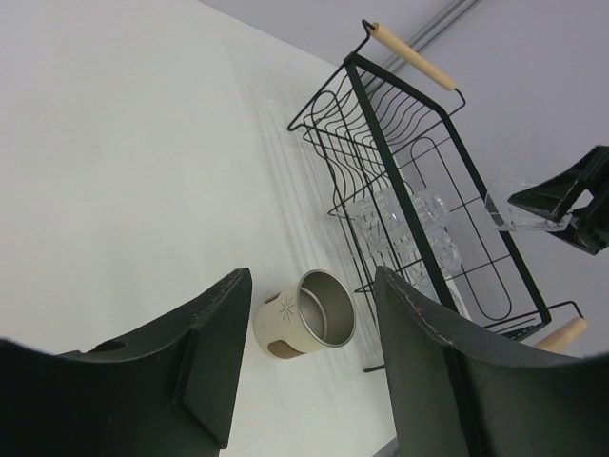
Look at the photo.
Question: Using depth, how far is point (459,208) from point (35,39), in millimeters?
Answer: 727 mm

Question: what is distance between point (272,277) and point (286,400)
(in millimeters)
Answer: 135 mm

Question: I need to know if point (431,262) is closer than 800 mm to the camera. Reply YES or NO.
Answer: YES

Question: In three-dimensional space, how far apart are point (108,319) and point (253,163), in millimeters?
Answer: 280 mm

